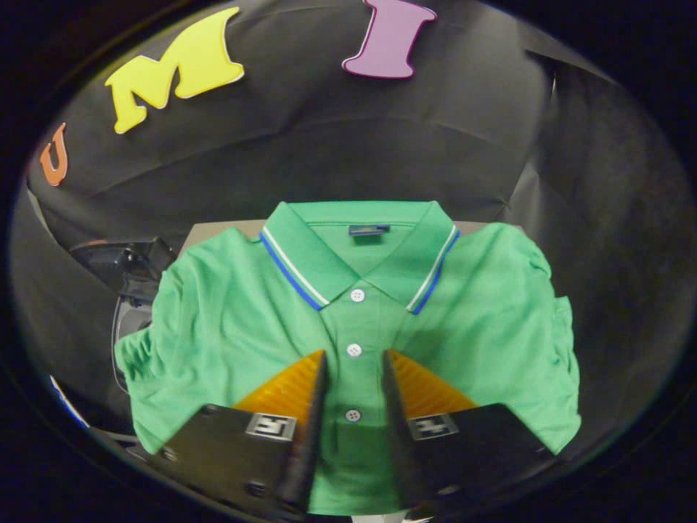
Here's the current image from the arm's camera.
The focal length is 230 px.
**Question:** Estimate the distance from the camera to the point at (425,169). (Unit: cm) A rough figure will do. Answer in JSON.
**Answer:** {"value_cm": 53}

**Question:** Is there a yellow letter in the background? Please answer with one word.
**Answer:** Yes

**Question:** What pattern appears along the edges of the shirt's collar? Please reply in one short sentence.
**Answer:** The collar is edged with white and blue stripes.

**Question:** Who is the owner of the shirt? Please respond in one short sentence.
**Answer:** The photo does not reveal who owns the shirt.

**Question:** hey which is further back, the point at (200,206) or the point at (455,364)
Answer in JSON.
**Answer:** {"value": "point at (200,206)"}

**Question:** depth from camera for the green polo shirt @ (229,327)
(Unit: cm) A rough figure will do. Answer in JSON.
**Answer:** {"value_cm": 13}

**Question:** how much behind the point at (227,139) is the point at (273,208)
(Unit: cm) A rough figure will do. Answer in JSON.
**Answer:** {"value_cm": 25}

